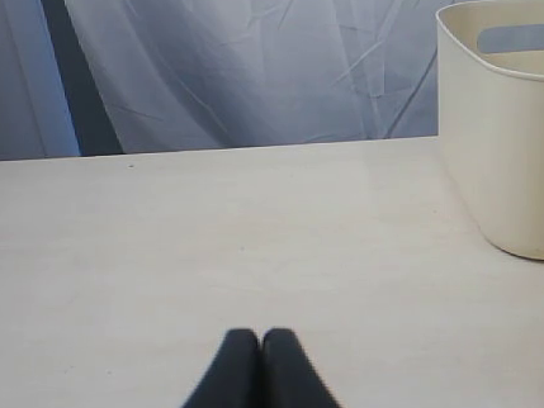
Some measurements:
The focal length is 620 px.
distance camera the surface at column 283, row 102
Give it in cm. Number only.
84.9
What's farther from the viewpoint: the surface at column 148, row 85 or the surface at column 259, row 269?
surface at column 148, row 85
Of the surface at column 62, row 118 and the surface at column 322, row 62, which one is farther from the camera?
surface at column 62, row 118
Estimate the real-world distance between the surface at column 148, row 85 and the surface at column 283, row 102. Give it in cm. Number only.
21.8
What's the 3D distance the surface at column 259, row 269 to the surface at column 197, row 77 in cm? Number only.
46.9
